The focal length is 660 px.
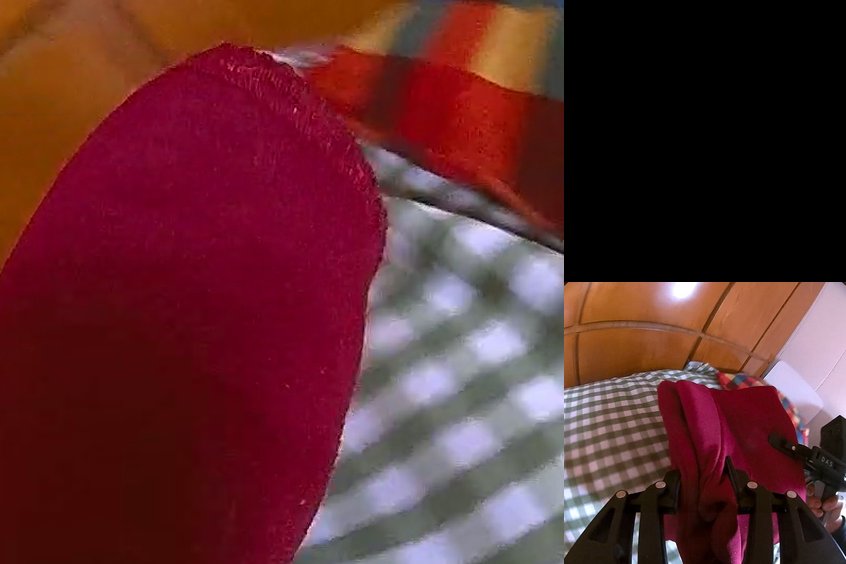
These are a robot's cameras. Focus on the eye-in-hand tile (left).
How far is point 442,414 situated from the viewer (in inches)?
7.97

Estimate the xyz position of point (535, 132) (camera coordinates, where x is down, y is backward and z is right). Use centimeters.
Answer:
(-5.6, -21.9, 9.2)

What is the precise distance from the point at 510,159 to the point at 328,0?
275mm

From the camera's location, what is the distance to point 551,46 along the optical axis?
227mm

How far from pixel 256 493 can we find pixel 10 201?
1.203ft

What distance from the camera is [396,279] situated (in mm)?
252

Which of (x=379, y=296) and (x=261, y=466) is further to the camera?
(x=379, y=296)

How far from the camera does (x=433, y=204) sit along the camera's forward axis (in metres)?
0.25

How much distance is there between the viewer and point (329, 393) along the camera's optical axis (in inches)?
5.24

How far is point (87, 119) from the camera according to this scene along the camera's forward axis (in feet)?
1.37

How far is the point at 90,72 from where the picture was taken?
1.336ft

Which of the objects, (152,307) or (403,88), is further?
(403,88)

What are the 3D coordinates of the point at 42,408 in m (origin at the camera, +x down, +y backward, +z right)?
(0.020, -0.098, -0.038)

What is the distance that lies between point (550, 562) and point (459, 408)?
0.197ft

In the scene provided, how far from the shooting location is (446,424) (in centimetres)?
20.0

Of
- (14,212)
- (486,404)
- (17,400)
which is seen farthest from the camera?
(14,212)

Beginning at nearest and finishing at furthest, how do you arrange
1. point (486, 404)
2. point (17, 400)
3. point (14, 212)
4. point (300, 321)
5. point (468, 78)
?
point (17, 400) → point (300, 321) → point (486, 404) → point (468, 78) → point (14, 212)

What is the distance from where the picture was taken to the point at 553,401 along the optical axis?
189 mm

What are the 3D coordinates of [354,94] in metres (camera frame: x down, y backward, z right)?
(-0.093, -0.317, 0.039)

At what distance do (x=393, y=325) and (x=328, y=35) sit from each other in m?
0.29

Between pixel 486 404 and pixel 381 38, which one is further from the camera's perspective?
pixel 381 38

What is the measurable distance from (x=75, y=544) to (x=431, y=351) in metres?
0.16
